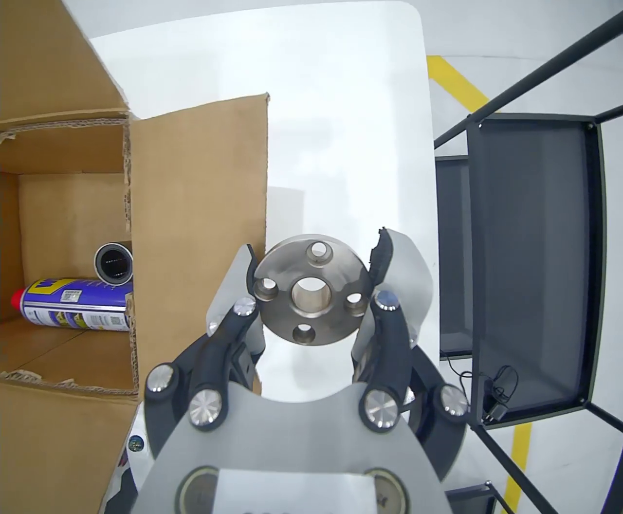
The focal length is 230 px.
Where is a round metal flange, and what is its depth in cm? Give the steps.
Pixel: (311, 316)
Edge pixels: (294, 236), (331, 343)
Size in pixels = √((331 - 294)² + (343 - 236)²) = 113 px
True size ≈ 5.8 cm
Distance = focal length × true size / size in pixels = 230 × 5.8 / 113 = 11.8 cm
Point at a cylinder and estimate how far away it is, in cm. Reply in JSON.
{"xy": [113, 263], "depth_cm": 27.6}
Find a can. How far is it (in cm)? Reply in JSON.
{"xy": [73, 302], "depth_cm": 27.8}
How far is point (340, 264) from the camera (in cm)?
11.1
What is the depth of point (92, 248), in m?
0.335
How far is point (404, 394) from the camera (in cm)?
6.1
